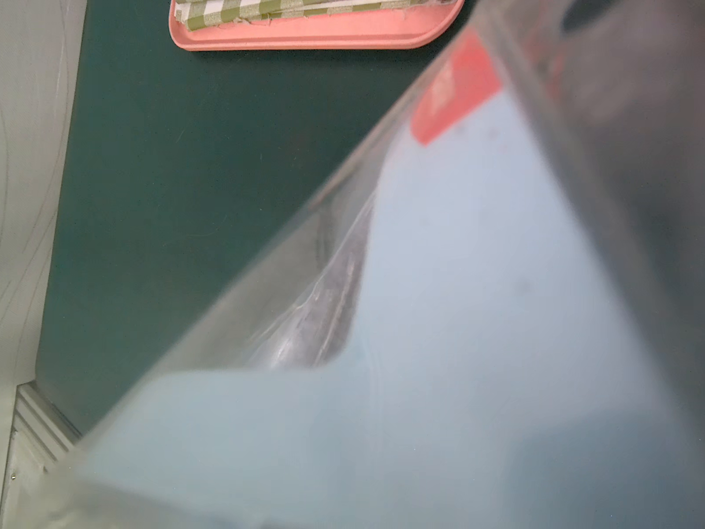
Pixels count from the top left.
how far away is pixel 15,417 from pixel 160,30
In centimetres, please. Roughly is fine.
Just about 63 cm.
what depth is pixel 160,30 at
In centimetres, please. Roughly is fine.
It's about 34 cm away.
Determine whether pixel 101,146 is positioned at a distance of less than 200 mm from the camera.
no
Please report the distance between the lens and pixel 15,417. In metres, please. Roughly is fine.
0.48 m.
